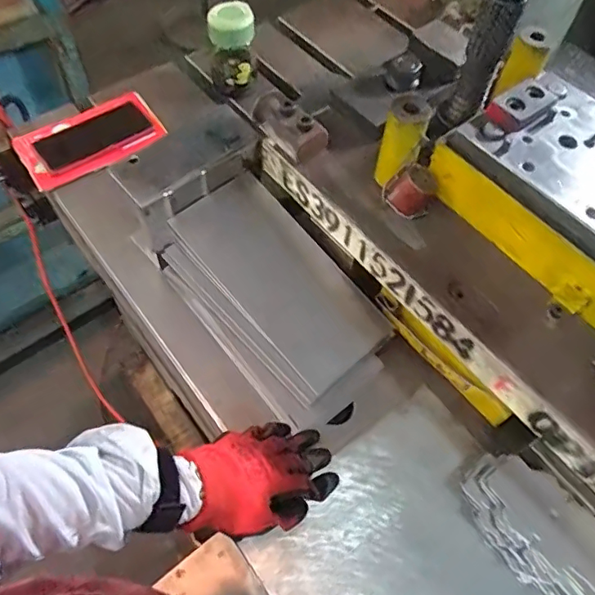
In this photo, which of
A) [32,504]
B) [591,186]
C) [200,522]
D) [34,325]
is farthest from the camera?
[34,325]

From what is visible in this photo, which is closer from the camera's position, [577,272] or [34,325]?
[577,272]

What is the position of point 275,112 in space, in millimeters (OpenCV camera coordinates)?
(-26, -211, 592)

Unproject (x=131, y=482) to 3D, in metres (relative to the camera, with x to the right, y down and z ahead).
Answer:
(-0.124, 0.138, 0.396)

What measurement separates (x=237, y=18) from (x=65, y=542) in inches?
27.18

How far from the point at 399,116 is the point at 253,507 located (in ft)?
1.249

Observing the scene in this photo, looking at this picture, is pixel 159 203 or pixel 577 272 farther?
pixel 159 203

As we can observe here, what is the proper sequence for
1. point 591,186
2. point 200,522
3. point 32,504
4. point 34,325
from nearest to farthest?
point 32,504 < point 200,522 < point 591,186 < point 34,325

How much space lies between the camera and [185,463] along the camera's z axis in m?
0.429

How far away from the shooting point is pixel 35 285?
1410 millimetres

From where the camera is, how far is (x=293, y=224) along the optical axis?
62.1cm

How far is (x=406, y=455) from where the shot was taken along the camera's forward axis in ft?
1.837

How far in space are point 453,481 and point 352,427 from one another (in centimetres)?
11.5

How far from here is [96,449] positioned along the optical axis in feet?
1.340

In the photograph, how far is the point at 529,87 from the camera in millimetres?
519

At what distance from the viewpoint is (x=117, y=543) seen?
40.2 cm

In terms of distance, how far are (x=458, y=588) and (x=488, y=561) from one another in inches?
1.52

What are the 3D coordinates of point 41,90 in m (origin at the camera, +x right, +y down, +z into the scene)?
(-0.530, -0.429, 1.075)

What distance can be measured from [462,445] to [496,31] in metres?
0.417

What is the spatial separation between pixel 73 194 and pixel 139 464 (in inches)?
18.65

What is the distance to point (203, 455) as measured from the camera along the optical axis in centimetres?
44.9

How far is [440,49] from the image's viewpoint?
64.8 cm

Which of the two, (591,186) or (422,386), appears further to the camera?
(422,386)
